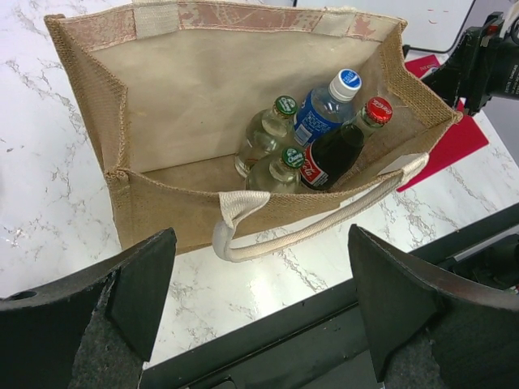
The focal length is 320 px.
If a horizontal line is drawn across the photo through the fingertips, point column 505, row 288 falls below it.
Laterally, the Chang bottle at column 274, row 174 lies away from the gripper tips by 1.3 centimetres right.
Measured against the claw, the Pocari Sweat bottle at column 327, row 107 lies right.
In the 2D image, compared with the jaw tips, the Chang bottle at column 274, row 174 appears higher.
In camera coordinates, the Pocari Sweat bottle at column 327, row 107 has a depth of 38.0 centimetres.
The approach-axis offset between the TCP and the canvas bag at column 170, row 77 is 22.2 centimetres.
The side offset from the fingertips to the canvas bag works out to 9.5 centimetres left.
